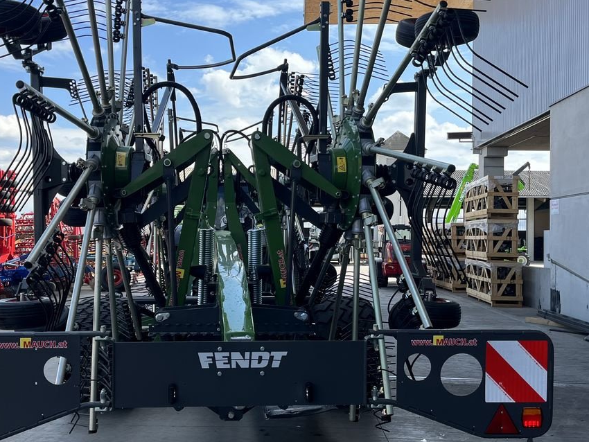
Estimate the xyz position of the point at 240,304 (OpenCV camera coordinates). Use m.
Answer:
(-0.29, 0.45, 3.60)

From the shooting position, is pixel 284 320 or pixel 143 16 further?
pixel 143 16

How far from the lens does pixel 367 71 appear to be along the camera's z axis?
406 centimetres

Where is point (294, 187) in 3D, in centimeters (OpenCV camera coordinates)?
(0, -20, 396)

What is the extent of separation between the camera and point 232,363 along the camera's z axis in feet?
10.1

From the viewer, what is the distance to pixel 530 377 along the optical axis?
10.3 feet

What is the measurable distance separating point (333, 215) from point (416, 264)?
57 centimetres

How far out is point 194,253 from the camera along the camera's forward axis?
448 cm

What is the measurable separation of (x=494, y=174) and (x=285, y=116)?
12744 mm

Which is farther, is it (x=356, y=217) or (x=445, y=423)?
(x=356, y=217)

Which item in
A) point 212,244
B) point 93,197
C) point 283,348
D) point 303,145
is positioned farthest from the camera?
point 303,145

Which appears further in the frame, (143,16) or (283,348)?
(143,16)

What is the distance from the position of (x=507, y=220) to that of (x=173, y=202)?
36.1 feet

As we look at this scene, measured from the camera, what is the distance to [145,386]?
301 centimetres

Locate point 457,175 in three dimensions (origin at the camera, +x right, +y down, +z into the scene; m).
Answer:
(9.37, -2.61, 39.52)

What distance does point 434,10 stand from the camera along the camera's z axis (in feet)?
12.0

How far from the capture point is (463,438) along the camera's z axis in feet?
16.2

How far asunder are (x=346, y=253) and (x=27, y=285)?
1899mm

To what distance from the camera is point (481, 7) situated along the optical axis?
17548 mm

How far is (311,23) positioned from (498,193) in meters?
9.61

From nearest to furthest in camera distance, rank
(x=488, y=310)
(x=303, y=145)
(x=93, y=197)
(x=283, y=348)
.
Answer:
(x=283, y=348), (x=93, y=197), (x=303, y=145), (x=488, y=310)

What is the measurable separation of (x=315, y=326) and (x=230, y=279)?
700mm

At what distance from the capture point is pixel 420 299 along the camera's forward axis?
3.47m
